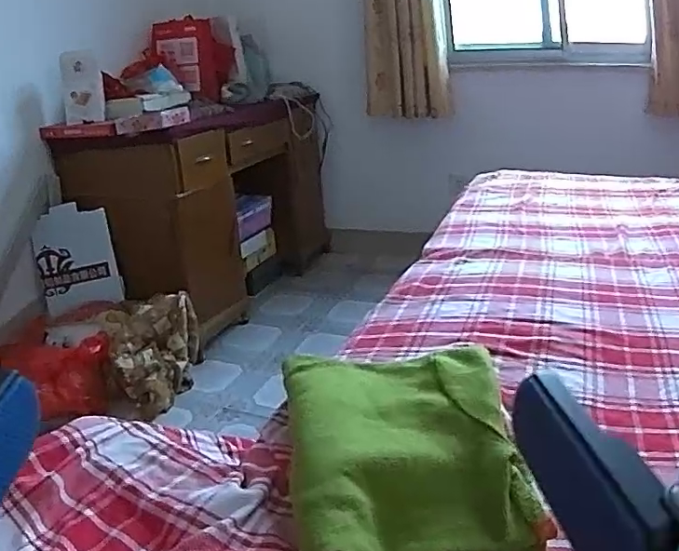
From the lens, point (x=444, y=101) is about 2.31 m away.
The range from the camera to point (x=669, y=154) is 2.10 m.
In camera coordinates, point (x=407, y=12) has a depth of 2.20 m.
